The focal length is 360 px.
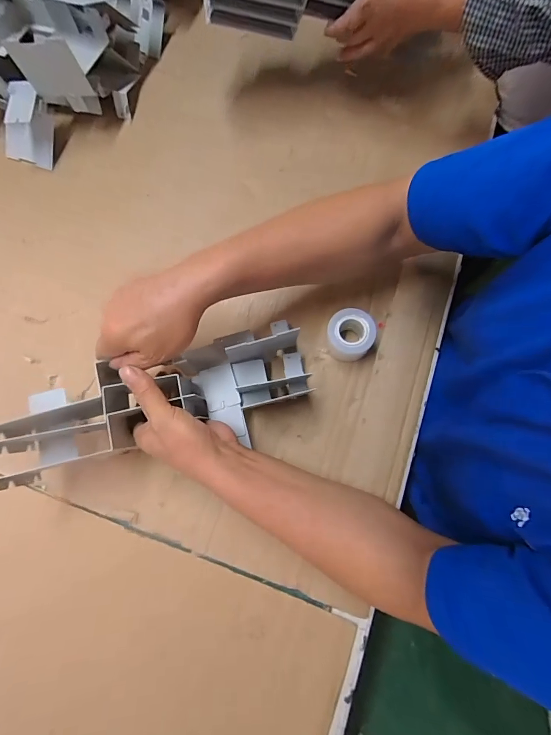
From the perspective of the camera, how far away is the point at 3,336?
48.6 centimetres

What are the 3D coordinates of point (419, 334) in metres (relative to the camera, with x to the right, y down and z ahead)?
(0.182, -0.042, 0.462)

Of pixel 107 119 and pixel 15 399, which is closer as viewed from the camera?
pixel 15 399

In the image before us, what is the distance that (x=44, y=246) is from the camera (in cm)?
53.0

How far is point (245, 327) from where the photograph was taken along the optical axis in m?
0.479

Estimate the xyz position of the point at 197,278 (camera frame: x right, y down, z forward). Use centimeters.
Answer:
(-7.0, -7.9, 32.3)

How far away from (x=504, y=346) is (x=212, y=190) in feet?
1.446

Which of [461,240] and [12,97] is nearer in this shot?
[461,240]

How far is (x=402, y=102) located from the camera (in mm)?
537

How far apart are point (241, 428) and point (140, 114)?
20.58 inches

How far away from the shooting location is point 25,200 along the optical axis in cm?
55.1

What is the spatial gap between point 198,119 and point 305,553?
0.617 metres

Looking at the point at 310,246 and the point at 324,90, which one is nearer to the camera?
the point at 310,246

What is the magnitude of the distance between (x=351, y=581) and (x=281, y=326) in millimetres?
282

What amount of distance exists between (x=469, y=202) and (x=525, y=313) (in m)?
0.101

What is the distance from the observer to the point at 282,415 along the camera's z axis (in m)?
0.452

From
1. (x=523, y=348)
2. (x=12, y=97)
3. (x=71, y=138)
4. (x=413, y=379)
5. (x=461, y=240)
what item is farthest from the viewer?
(x=71, y=138)

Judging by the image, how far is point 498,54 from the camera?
379mm

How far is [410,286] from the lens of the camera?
0.477 m

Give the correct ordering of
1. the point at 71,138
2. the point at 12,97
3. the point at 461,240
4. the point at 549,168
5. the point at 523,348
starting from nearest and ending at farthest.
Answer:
the point at 549,168
the point at 523,348
the point at 461,240
the point at 12,97
the point at 71,138

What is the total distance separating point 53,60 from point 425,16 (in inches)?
17.76

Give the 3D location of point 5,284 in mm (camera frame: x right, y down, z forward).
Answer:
(-385, -117, 514)

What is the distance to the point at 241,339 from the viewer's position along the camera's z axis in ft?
1.468
